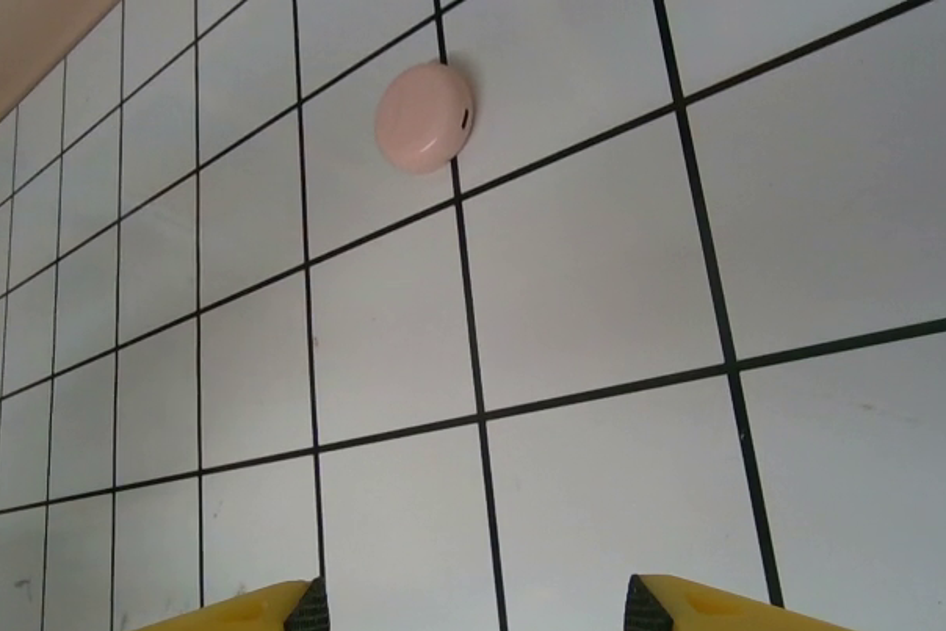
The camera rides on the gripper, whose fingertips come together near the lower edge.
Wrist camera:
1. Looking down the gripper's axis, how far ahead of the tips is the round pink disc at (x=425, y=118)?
Approx. 8.9 in.
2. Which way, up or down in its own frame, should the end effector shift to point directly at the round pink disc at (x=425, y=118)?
Up.
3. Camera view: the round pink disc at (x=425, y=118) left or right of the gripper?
Left.
